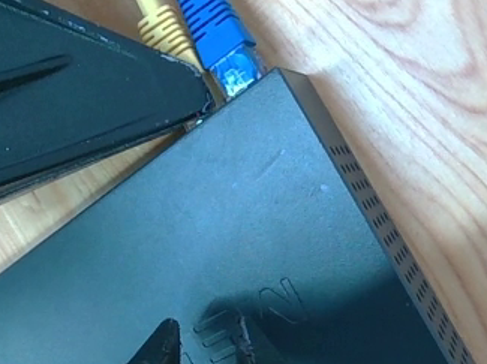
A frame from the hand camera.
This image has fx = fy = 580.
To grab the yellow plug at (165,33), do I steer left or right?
Left.

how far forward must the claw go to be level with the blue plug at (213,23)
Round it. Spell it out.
Six centimetres.

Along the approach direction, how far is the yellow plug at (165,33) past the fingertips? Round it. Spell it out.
Six centimetres.

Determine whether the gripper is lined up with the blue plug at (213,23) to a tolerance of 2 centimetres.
No.

